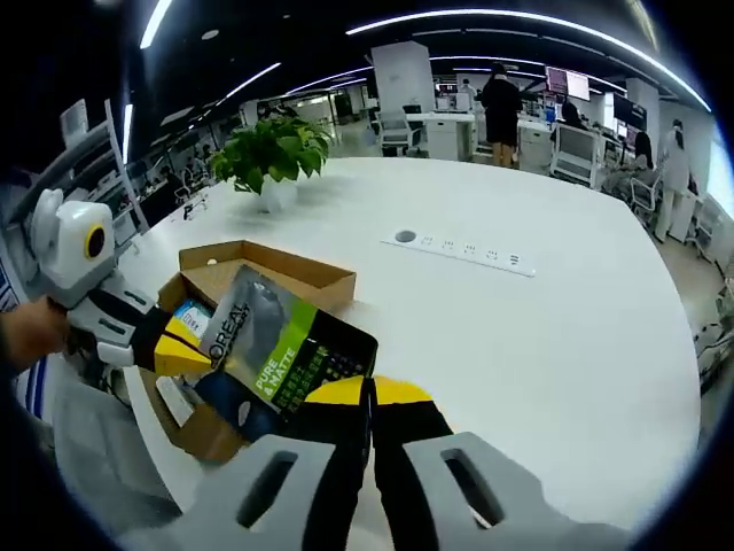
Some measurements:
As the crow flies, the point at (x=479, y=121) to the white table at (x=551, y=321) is 287.5 centimetres.
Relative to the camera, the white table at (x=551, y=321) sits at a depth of 25.7 centimetres.
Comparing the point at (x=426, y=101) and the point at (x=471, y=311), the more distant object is the point at (x=426, y=101).
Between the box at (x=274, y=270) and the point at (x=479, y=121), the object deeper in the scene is the point at (x=479, y=121).
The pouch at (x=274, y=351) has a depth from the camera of 15.3 centimetres.
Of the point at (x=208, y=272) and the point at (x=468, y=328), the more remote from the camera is the point at (x=208, y=272).
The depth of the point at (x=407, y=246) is 44.2 centimetres.
